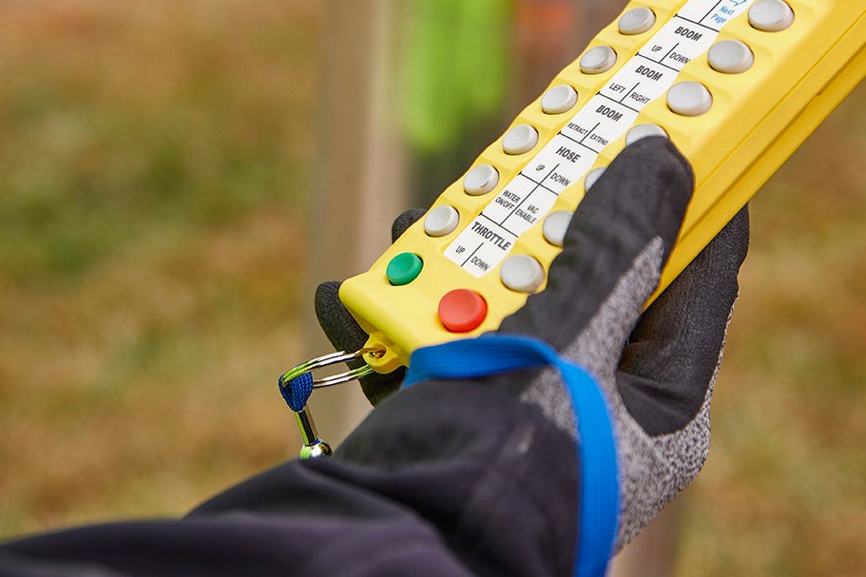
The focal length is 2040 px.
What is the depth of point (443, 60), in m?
0.790
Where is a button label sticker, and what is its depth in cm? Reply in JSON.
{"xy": [598, 125], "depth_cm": 59.7}
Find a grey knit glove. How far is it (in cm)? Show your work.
Position in the image: (616, 325)
Edges: (616, 545), (631, 144)
Size in the image = sqrt((631 - 616)^2 + (545 - 144)^2) = 401 px
Physical size ≈ 10.8 cm
Distance from the camera = focal length * physical size / size in the image = 2040 * 10.8 / 401 = 54.9 cm
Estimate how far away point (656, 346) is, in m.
0.565
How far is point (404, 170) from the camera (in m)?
0.819
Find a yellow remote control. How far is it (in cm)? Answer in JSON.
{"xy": [700, 64], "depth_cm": 59.7}
